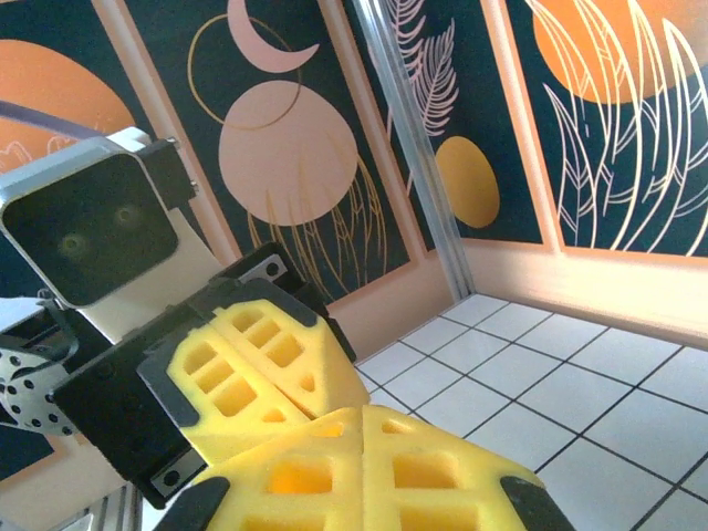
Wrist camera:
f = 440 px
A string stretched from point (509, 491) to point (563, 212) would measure 67.5cm.
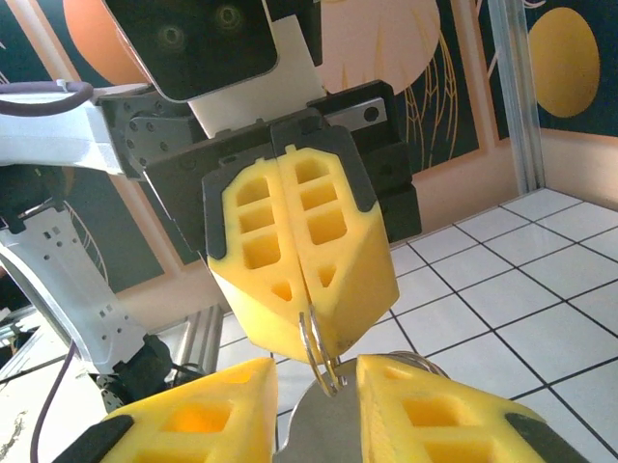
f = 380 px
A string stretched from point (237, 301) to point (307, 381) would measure 46.1cm.
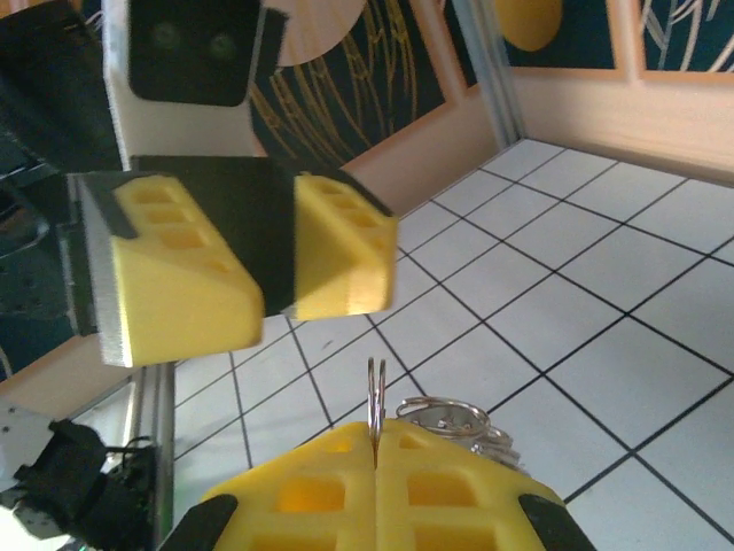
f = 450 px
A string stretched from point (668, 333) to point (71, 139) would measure 45.4cm.
